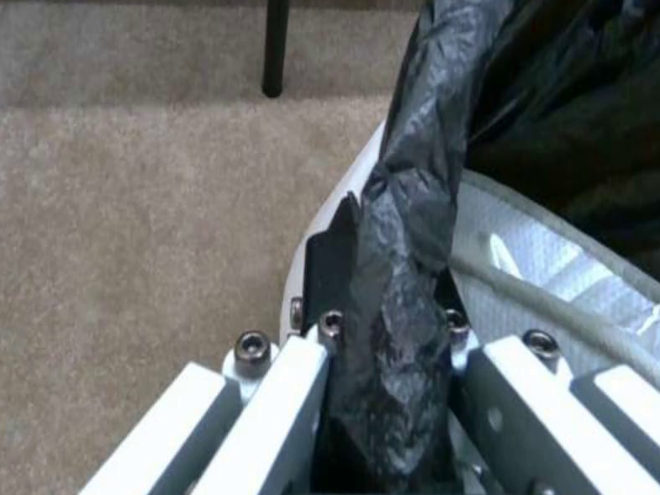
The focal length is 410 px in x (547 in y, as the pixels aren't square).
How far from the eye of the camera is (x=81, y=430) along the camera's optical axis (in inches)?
14.16

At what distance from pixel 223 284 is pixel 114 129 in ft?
0.61

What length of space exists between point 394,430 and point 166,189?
1.374ft

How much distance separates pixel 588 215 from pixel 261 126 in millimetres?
380

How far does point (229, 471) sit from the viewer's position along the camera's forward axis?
66 mm

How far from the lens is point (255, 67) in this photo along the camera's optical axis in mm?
528

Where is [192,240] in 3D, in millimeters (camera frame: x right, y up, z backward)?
(-146, 6, -435)

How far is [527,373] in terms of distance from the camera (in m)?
0.08

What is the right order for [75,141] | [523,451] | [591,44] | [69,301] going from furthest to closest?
[75,141], [69,301], [591,44], [523,451]

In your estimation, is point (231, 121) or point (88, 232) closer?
point (88, 232)

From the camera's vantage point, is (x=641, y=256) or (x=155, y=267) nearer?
(x=641, y=256)

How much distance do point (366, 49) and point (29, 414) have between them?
501 millimetres

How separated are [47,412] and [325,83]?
0.41 meters

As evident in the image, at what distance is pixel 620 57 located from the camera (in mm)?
174

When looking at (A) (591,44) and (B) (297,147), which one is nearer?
(A) (591,44)

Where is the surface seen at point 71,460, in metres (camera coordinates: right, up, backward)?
(-0.219, -0.135, -0.352)

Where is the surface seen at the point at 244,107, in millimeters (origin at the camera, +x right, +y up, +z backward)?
(-106, 131, -504)

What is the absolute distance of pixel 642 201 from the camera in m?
0.19

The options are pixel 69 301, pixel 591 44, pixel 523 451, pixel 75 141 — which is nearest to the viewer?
pixel 523 451

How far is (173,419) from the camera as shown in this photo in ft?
0.25

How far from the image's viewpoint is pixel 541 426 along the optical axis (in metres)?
0.07

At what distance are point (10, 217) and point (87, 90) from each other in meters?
0.14

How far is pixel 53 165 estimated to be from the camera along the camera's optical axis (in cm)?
42.9
